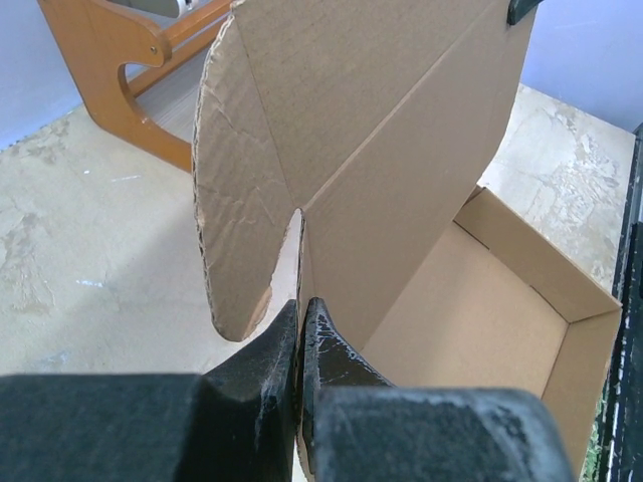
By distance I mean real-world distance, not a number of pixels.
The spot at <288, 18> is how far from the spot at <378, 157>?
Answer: 0.074 m
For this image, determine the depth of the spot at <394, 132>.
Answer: 0.169 m
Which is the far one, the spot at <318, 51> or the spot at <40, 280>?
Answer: the spot at <40, 280>
